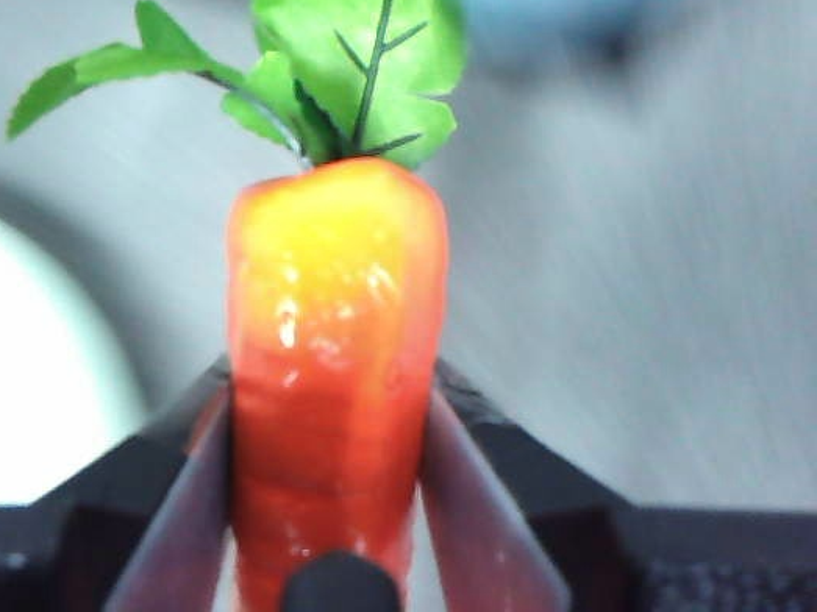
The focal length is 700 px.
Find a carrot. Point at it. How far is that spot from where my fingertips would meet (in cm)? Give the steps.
Where the fingertips would meet: at (329, 370), depth ≈ 13.4 cm
Carrot: at (336, 249), depth ≈ 9.7 cm
Ahead = object depth - fingertip depth = 9.7 - 13.4 = -3.7 cm
Right of the fingertips ≈ 0.1 cm
Down from the fingertips ≈ -2.4 cm
Distance = √(ahead² + right² + down²) = √((-3.7)² + 0.1² + (-2.4)²) = 4.4 cm
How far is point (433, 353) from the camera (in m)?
0.105
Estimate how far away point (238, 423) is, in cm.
10.5
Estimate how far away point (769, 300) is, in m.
0.184
